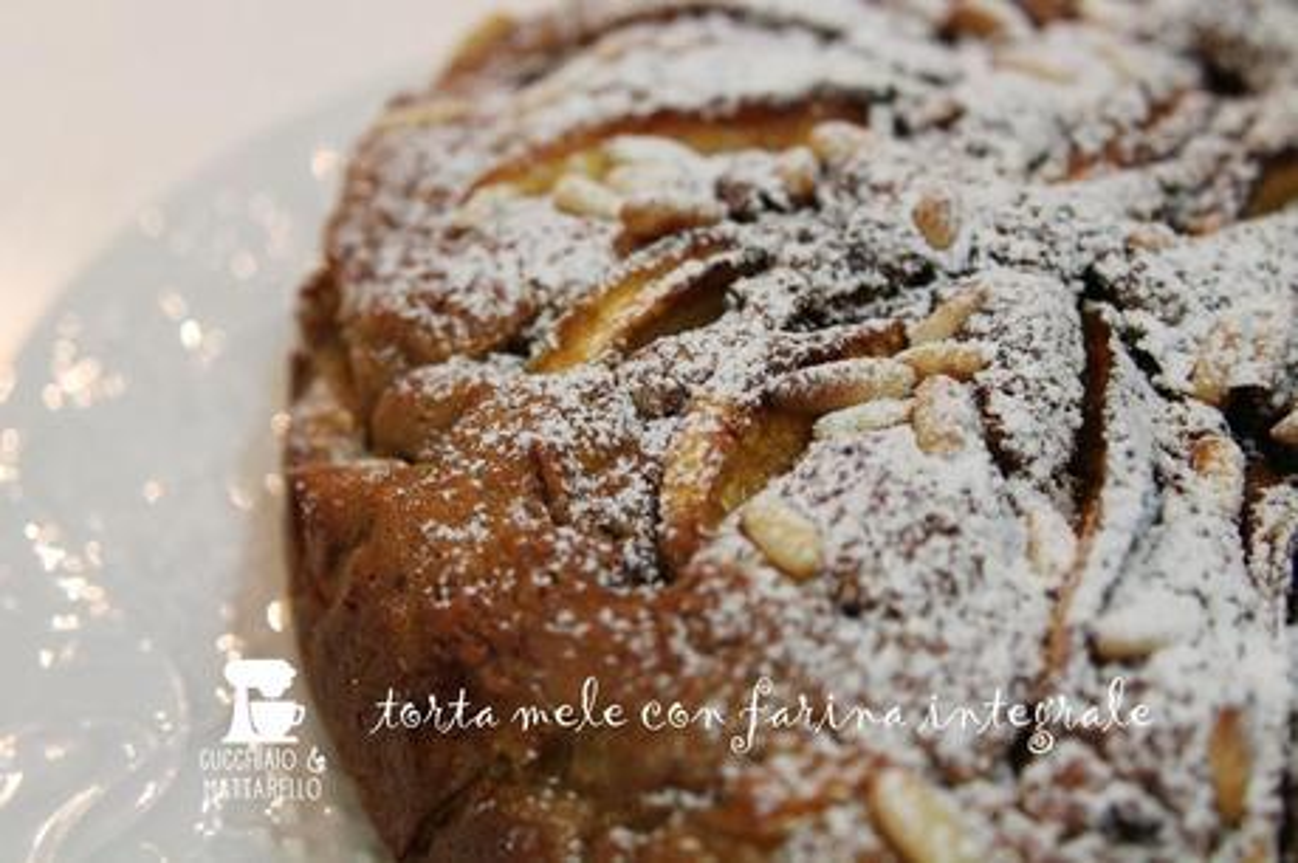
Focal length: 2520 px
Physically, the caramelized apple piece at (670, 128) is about 6.0 cm in length.
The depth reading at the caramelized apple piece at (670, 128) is 39.0 cm.
